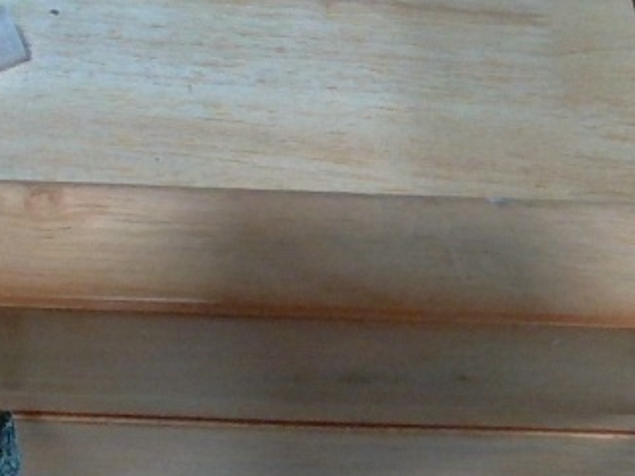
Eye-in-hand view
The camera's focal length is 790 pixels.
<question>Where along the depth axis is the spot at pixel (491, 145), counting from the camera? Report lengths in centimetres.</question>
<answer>Relative to the camera, the spot at pixel (491, 145) sits at a depth of 21.7 centimetres.</answer>
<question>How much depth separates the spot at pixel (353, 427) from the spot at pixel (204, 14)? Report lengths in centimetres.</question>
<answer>From the viewpoint, the spot at pixel (204, 14) is farther than the spot at pixel (353, 427) by approximately 12.3 centimetres.</answer>
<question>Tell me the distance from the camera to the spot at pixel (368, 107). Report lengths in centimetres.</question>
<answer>Measured from the camera, the spot at pixel (368, 107) is 21.9 centimetres away.</answer>
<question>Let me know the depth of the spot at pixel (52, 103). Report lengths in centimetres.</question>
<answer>The depth at the spot at pixel (52, 103) is 20.9 centimetres.</answer>
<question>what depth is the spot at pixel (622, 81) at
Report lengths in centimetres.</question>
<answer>Along the camera's viewing axis, the spot at pixel (622, 81) is 23.0 centimetres out.</answer>
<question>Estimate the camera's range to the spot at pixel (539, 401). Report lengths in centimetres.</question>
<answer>Measured from the camera, the spot at pixel (539, 401) is 9.9 centimetres away.</answer>
